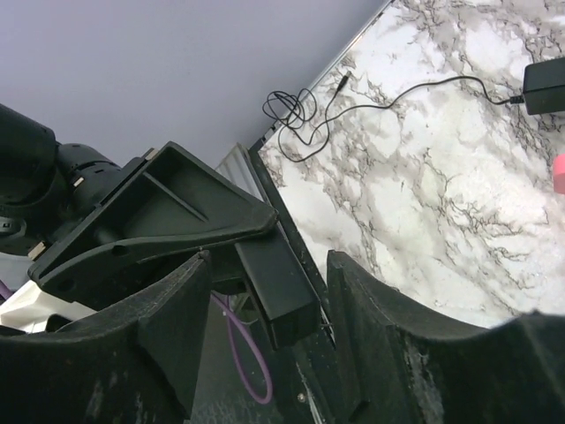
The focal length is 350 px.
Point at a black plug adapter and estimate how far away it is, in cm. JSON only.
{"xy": [544, 77], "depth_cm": 30.8}
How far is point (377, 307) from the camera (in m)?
0.084
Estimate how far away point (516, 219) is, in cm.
35.7
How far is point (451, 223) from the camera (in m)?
0.399
